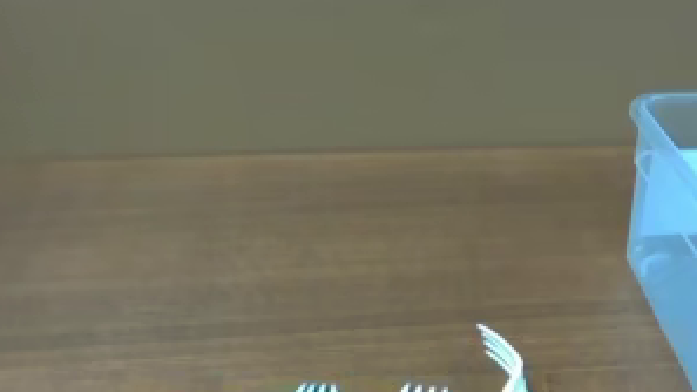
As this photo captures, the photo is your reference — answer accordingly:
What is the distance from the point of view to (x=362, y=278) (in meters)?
0.46

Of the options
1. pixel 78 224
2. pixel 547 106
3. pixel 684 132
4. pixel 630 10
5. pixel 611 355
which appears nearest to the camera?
pixel 611 355

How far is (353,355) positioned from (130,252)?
186 mm

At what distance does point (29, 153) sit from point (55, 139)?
0.03 meters

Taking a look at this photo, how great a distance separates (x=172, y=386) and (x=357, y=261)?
0.15 metres

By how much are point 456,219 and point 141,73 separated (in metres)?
0.28

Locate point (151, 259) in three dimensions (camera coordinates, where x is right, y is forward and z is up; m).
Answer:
(-0.127, 0.489, -0.041)

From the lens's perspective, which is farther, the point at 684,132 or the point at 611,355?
the point at 684,132

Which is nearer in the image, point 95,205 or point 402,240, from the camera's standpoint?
point 402,240

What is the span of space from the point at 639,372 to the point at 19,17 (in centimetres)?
50.4

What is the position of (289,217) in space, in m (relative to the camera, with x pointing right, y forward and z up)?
(-0.041, 0.535, -0.016)

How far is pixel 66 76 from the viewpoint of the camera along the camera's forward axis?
24.12 inches

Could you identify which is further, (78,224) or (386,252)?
(78,224)

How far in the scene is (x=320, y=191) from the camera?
0.57 metres

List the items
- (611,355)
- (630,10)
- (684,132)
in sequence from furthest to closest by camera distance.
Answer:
(630,10) → (684,132) → (611,355)

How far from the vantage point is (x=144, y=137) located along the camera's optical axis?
635mm

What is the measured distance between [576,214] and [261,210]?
0.22 metres

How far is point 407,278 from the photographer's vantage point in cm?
45.7

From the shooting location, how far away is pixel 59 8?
1.933ft

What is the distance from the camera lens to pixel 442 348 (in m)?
0.40

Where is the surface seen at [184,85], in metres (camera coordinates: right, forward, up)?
(-0.130, 0.614, 0.086)

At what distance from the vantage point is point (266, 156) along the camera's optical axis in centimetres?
62.9

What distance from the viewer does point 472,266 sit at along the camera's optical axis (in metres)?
0.47
